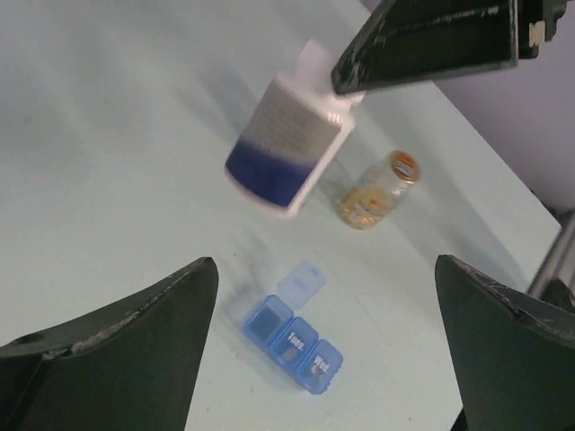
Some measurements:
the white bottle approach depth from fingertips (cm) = 7.8
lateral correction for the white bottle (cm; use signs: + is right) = -1.3
